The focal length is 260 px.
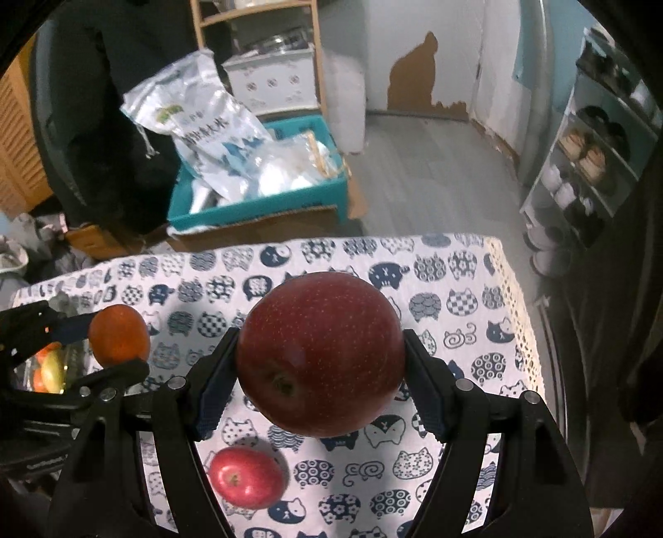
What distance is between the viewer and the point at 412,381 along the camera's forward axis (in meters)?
0.09

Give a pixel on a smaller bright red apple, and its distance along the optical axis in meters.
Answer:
(246, 475), 0.158 meters

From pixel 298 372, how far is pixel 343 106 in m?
1.03

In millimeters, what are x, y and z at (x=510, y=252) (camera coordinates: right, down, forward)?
(683, -56, 733)

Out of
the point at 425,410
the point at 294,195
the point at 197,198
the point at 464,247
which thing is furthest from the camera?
the point at 197,198

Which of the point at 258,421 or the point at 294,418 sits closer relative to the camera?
the point at 294,418

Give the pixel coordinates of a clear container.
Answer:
[49,368]

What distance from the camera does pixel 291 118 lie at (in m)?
0.58

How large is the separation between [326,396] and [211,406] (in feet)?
0.13

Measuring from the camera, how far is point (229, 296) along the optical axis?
0.31m

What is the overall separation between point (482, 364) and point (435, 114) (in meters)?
1.60

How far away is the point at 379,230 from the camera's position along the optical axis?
2.690ft

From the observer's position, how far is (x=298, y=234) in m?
0.52

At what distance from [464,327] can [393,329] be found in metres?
0.23

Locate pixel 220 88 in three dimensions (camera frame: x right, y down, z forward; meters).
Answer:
(-0.215, -0.387, 0.420)

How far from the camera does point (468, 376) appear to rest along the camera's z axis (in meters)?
0.23

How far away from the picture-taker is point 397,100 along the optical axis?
1.23 metres

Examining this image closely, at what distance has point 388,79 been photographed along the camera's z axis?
1.12 meters

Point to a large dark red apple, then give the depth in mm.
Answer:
[319, 352], 71 mm

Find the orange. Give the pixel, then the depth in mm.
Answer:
(118, 333), 112 mm
